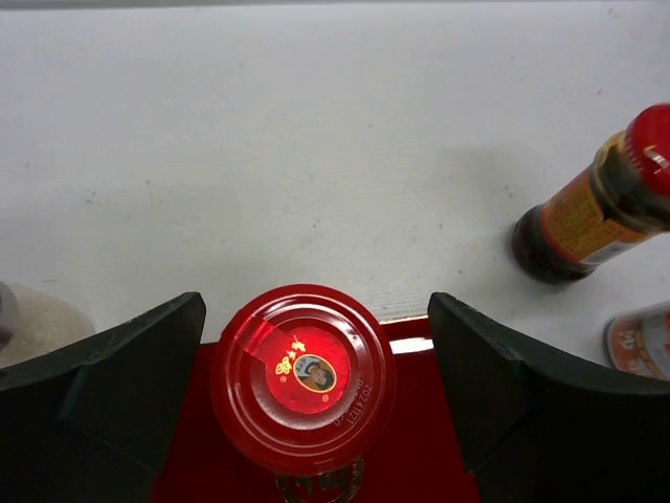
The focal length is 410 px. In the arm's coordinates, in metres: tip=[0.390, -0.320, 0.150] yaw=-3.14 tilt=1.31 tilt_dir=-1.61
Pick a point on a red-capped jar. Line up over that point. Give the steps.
Red-capped jar: pixel (304, 369)
Going straight down, the gripper lands at: (313, 305)
Gap right in the picture ≈ -0.002 m
Gap up in the picture ≈ -0.023 m
Picture right, in the arm's axes = (cos(yaw), sin(yaw)) = (cos(-3.14), sin(-3.14)) = (-1.000, -0.002)
Picture up, in the arm's axes = (-sin(yaw), cos(yaw)) = (0.002, -1.000)
Move = gap right × picture right + gap up × picture up = -0.002 × (-1.000, -0.002) + (-0.023) × (0.002, -1.000) = (0.002, 0.023) m
Target = tip + move = (0.390, -0.320) + (0.002, 0.023) = (0.392, -0.297) m
Length of the move = √(0.002² + 0.023²) = 0.023 m
Lined up before the move (within 0.02 m)? 0.023 ≥ 0.02, so no
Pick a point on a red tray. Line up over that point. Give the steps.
Red tray: pixel (412, 463)
Going straight down, the gripper lands at: (313, 305)
Gap right in the picture ≈ 0.079 m
Gap up in the picture ≈ -0.060 m
Picture right, in the arm's axes = (cos(yaw), sin(yaw)) = (cos(-3.14), sin(-3.14)) = (-1.000, -0.002)
Picture up, in the arm's axes = (-sin(yaw), cos(yaw)) = (0.002, -1.000)
Move = gap right × picture right + gap up × picture up = 0.079 × (-1.000, -0.002) + (-0.060) × (0.002, -1.000) = (-0.079, 0.060) m
Target = tip + move = (0.390, -0.320) + (-0.079, 0.060) = (0.311, -0.260) m
Length of the move = √((-0.079)² + 0.060²) = 0.099 m
Lined up before the move (within 0.02 m)? 0.099 ≥ 0.02, so no
